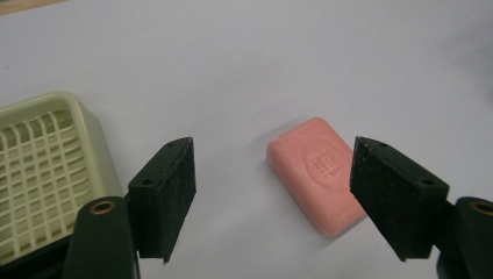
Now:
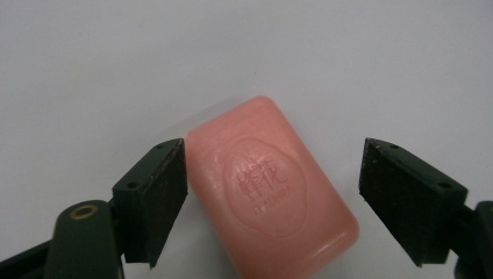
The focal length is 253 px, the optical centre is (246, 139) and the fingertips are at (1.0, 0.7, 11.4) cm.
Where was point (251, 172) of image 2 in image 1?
[319, 157]
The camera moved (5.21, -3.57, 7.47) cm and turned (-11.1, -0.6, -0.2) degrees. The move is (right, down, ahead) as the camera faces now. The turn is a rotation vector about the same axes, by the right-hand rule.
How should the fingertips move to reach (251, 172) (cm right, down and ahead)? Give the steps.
In image 1: (319, 157)
Lens distortion: small
With the camera's turn undone = (319, 157) rotated by (11.1, 0.6, 0.2) degrees = (322, 108)
Shift in x = 322 − 251 = 71 px
Pixels from centre = 322 − 246 = 76 px
Depth = (focal length × move right − pixels from centre × move ahead) / shift = (253 × 5.21 − 76 × 7.47) / 71 = (1318.13 − 567.72) / 71 = 750.41 / 71 = 10.6 cm
Right of the camera = (x − centre x) × depth / focal length = (251 − 246) × 10.6 / 253 = 0.2 cm
Down from the camera = (y − centre y) × depth / focal length = (172 − 139) × 10.6 / 253 = 1.4 cm
Offset = (right, down, depth) − fingertips = (0.2, 1.4, 10.6) − (1.0, 0.7, 11.4) = (-0.8, 0.7, -0.8) cm
If I closed now, would that point be between the fingertips? yes
